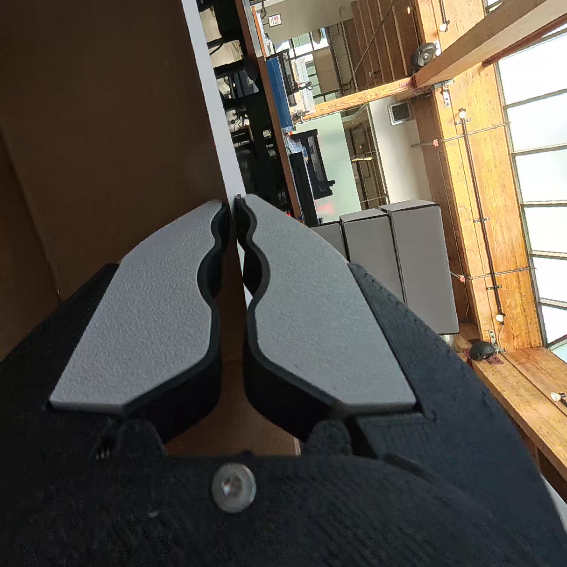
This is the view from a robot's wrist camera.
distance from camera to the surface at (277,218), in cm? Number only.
11.3
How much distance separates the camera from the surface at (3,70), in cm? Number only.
13.6
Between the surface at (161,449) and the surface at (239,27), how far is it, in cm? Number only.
188.6
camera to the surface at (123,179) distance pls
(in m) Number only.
0.156
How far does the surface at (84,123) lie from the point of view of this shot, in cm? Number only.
14.6
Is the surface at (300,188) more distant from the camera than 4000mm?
No
